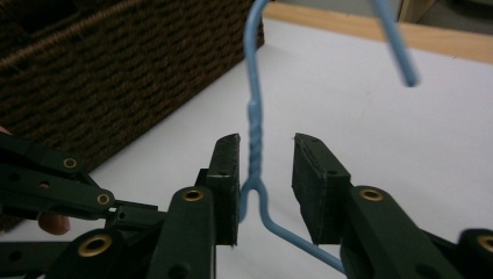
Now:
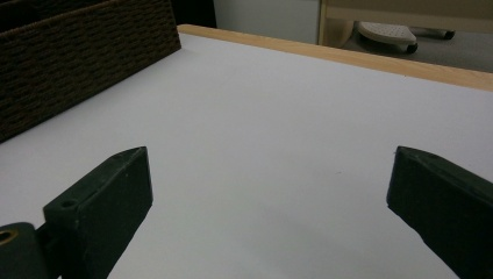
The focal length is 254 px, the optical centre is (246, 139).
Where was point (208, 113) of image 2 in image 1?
hidden
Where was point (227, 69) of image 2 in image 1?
[354, 89]
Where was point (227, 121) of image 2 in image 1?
hidden
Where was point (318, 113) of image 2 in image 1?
out of view
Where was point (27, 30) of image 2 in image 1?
[47, 49]
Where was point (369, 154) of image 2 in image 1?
out of view
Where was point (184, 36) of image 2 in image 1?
[263, 22]
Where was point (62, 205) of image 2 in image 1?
on the gripper
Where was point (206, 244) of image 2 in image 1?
out of view
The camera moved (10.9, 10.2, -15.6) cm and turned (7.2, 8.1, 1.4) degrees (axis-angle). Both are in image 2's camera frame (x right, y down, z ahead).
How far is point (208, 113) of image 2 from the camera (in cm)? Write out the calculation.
In image 1: hidden, so can't triangulate
Depth by eye: about 35.2 cm
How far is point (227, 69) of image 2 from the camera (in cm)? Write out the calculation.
In image 1: (354, 89)
Lens distortion: small
Without the rotation = (354, 89) rotated by (-7.2, -8.1, -1.4) degrees = (312, 121)
Parallax in x = 312 - 227 = 85 px
Pixels from centre = 312 - 246 = 66 px
Depth = (focal length * move right - pixels from centre * move ahead) / parallax = (254 * 10.9 - 66 * (-15.6)) / 85 = (2768.6 - (-1029.6)) / 85 = 3798.2 / 85 = 44.7 cm
